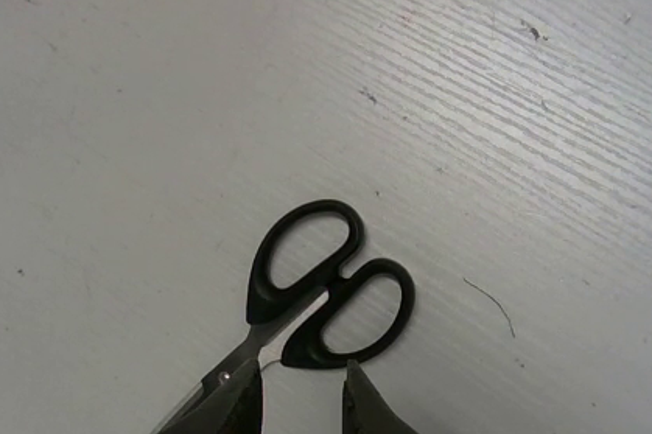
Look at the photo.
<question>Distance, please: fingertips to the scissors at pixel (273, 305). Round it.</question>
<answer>Around 10 cm.</answer>
